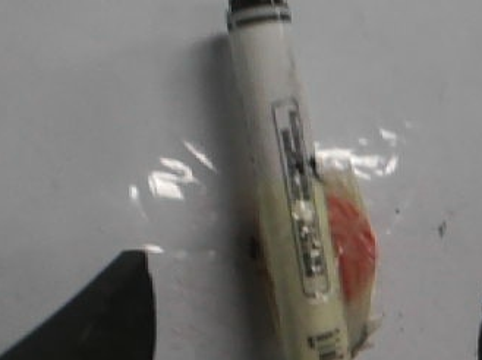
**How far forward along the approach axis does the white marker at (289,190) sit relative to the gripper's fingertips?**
Around 51 mm.

